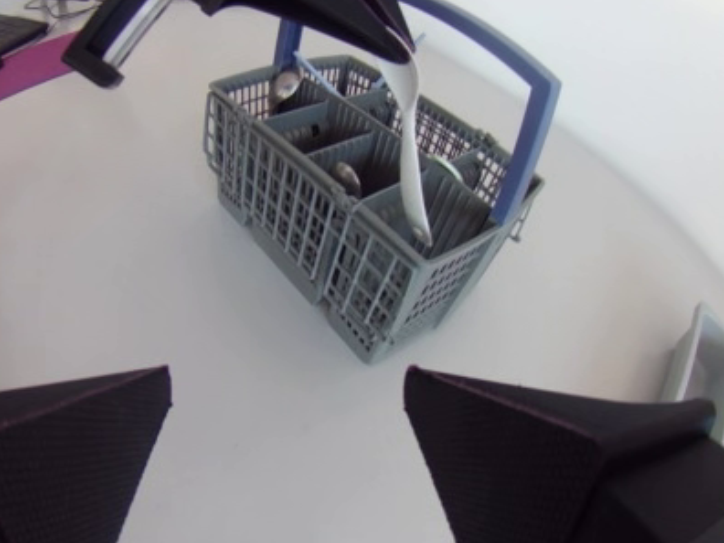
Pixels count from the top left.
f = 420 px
Operator: What's the distance to the surface at <626, 92> from the camera position? Answer in a sentence.
Robot: I'd say 0.544 meters.
Operator: What's the distance to the surface at <456, 143> from the camera position? Answer in a sentence.
Robot: I'd say 0.322 meters.
Operator: What's the distance to the surface at <408, 255> from the camera position? Answer in a sentence.
Robot: I'd say 0.205 meters.
